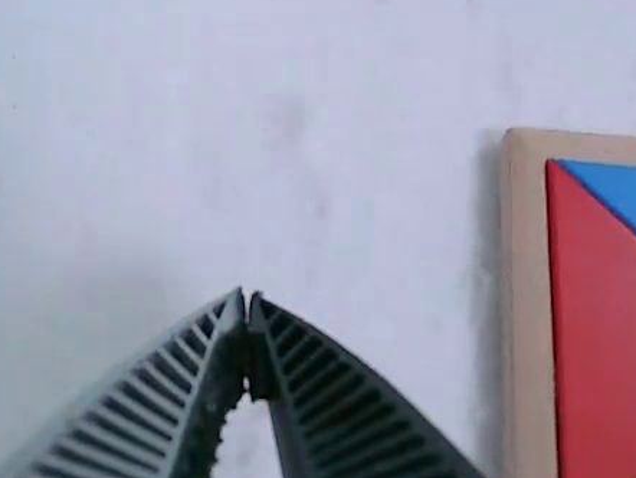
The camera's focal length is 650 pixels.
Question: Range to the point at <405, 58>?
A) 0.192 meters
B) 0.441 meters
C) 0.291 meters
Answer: A

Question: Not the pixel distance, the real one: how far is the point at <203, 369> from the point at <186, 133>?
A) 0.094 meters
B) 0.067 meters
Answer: A

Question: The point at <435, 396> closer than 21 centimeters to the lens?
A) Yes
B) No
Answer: A

